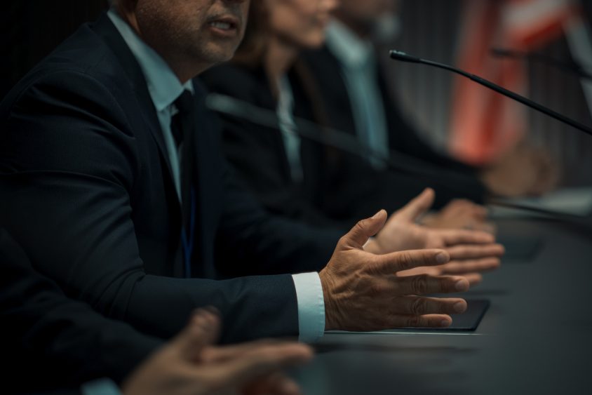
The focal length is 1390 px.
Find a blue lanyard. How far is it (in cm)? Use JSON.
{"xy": [191, 236], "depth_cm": 203.3}
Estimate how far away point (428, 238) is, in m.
2.102
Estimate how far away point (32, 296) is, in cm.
165.6
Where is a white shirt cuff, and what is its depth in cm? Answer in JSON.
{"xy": [309, 306], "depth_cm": 176.5}
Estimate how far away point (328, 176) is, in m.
2.979
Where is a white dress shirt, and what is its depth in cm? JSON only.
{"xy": [165, 111], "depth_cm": 201.0}
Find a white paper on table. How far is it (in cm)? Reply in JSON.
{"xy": [554, 203], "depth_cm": 293.7}
